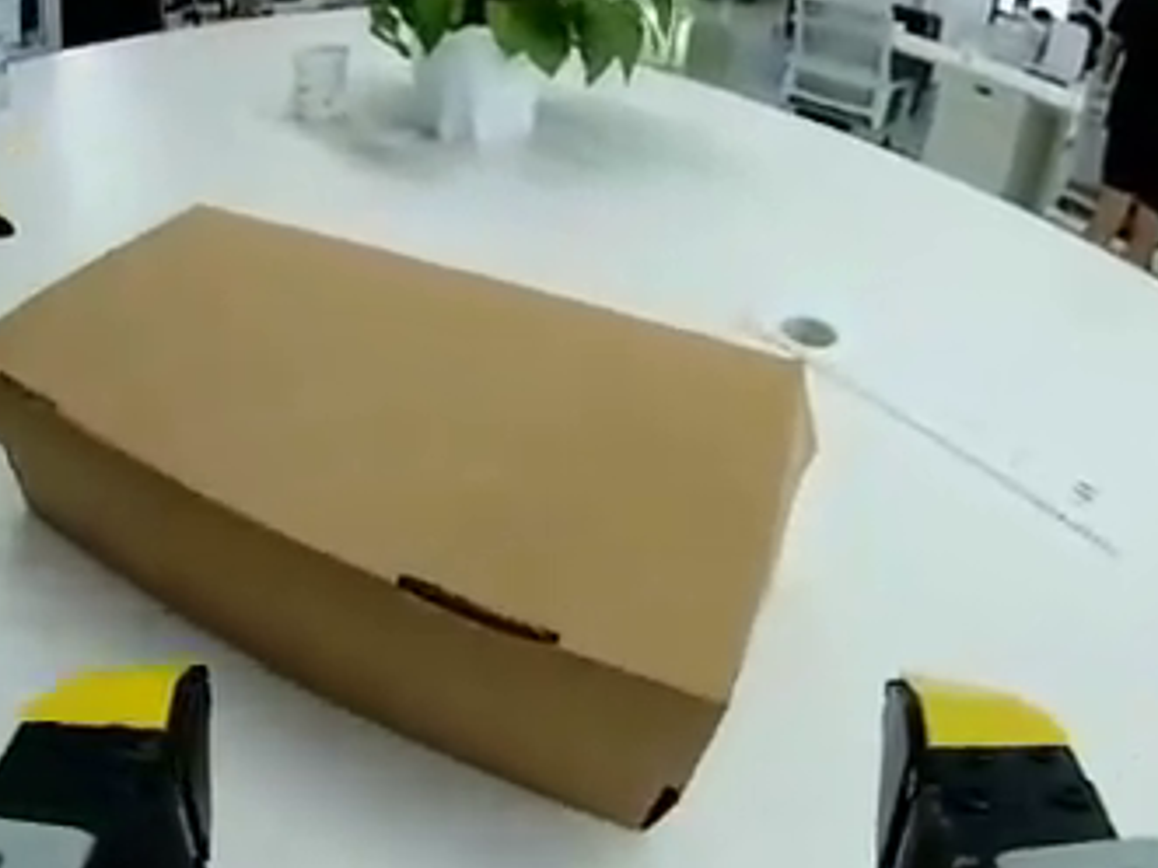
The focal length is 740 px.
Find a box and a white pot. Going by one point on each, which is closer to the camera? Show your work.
Box: pixel (484, 509), depth ~ 18.9 cm
White pot: pixel (477, 89), depth ~ 73.7 cm
Compare the depths: 18.9 < 73.7
Answer: box
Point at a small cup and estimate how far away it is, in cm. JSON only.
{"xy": [320, 71], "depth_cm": 79.3}
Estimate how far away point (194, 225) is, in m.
0.33
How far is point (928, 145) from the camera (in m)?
2.74
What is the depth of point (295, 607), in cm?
19.5
